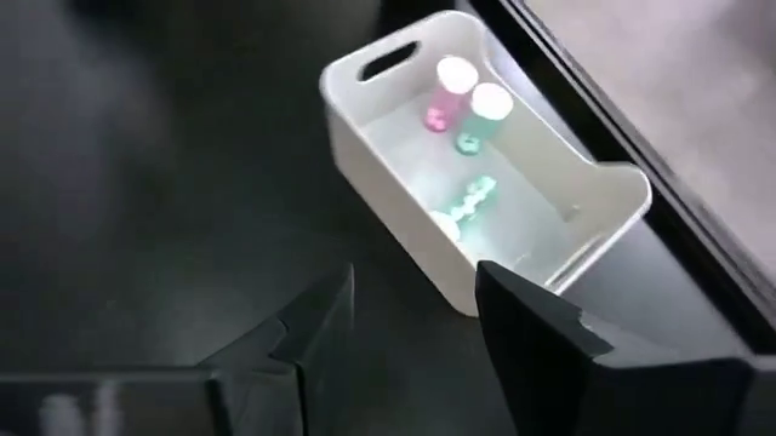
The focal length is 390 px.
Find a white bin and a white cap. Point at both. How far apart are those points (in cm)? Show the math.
White bin: at (570, 201), depth ≈ 31.1 cm
White cap: at (456, 73), depth ≈ 28.9 cm
Gap in the image plane ≈ 13.4 cm
Depth gap = 31.1 − 28.9 = 2.2 cm
Distance = √(gap in the image plane² + depth gap²) = √(13.4² + 2.2²) = 13.6 cm
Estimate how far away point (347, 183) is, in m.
0.311
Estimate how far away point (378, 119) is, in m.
0.337
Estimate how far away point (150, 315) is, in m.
0.251
